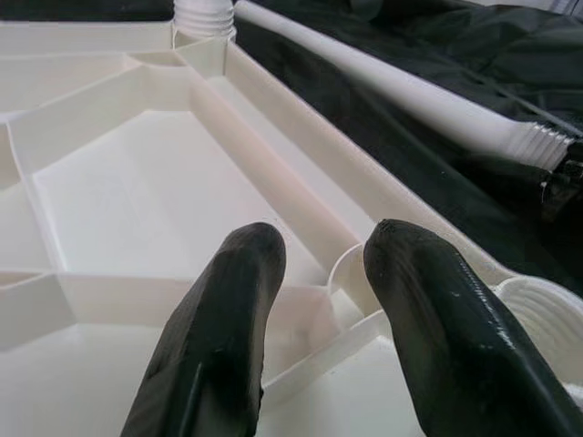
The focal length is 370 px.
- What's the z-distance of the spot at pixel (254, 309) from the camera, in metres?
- 0.067m
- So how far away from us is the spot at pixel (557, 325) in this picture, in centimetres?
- 13.1cm
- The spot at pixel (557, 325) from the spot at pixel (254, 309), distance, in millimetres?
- 122mm
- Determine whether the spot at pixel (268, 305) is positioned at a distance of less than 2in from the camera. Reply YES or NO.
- NO
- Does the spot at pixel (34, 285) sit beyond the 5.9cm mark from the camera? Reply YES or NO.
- YES
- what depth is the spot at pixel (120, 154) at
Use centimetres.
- 22.3cm
